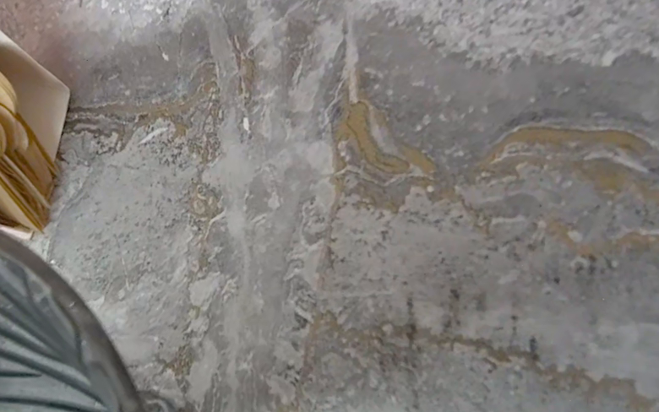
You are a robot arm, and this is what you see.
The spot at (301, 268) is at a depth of 16 cm.
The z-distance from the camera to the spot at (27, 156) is 17 cm.
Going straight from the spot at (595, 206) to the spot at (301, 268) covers 7 cm.
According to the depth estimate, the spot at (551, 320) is 15 cm from the camera.
